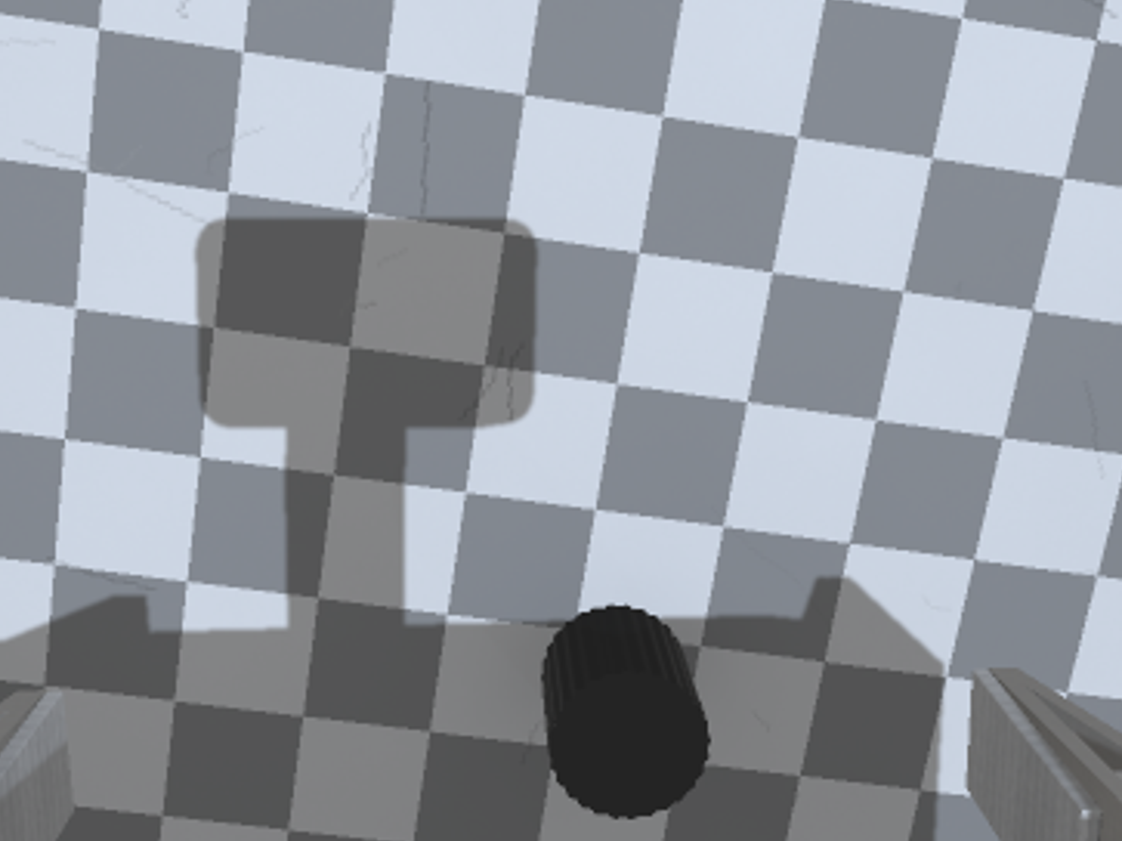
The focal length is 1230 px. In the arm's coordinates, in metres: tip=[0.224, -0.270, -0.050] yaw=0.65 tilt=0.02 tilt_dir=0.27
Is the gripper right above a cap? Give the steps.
Cap: at (622, 712)
Going straight down, the gripper lands at: (511, 555)
Gap right in the picture ≈ 0.013 m
Gap up in the picture ≈ -0.013 m
Picture right, in the arm's axes = (cos(yaw), sin(yaw)) = (cos(0.65), sin(0.65)) = (0.796, 0.605)
Picture up, in the arm's axes = (-sin(yaw), cos(yaw)) = (-0.605, 0.796)
Move = gap right × picture right + gap up × picture up = 0.013 × (0.796, 0.605) + (-0.013) × (-0.605, 0.796) = (0.018, -0.002) m
Goal = tip + move = (0.224, -0.270) + (0.018, -0.002) = (0.242, -0.272) m
Length of the move = √(0.018² + (-0.002)²) = 0.018 m
Lined up (within 0.02 m)? 0.018 < 0.02, so yes
